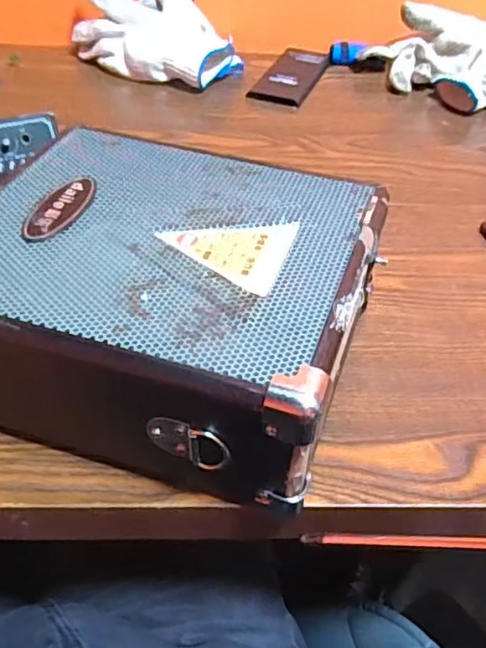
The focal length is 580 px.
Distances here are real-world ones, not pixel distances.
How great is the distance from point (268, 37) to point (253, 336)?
24.96 inches

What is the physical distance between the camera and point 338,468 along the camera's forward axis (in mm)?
348

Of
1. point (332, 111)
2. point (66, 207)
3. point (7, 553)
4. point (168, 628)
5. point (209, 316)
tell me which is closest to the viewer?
point (209, 316)

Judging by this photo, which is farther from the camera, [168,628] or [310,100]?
[310,100]

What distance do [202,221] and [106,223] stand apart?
2.22 inches

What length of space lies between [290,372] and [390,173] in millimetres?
400

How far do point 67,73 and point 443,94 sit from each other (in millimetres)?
452

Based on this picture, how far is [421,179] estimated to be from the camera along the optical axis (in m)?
0.606

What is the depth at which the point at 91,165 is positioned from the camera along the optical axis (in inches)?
15.91

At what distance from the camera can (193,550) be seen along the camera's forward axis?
478mm

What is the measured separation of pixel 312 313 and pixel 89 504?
6.51 inches

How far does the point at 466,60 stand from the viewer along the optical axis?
752 millimetres

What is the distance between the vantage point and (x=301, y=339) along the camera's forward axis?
0.955ft

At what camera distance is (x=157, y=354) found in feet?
0.926

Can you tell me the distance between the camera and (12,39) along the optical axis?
2.598 ft

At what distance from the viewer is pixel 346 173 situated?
24.16 inches

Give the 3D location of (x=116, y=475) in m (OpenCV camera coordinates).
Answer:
(-0.076, 0.092, 0.346)

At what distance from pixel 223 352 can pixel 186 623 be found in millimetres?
254

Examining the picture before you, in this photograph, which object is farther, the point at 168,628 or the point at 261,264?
the point at 168,628

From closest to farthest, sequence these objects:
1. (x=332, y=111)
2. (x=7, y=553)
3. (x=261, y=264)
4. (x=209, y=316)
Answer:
1. (x=209, y=316)
2. (x=261, y=264)
3. (x=7, y=553)
4. (x=332, y=111)

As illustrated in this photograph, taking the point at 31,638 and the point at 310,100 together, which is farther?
the point at 310,100

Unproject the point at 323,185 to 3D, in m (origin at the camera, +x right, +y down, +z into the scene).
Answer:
(0.053, -0.088, 0.398)

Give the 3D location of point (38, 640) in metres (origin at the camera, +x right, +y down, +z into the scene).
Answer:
(-0.148, 0.229, 0.397)
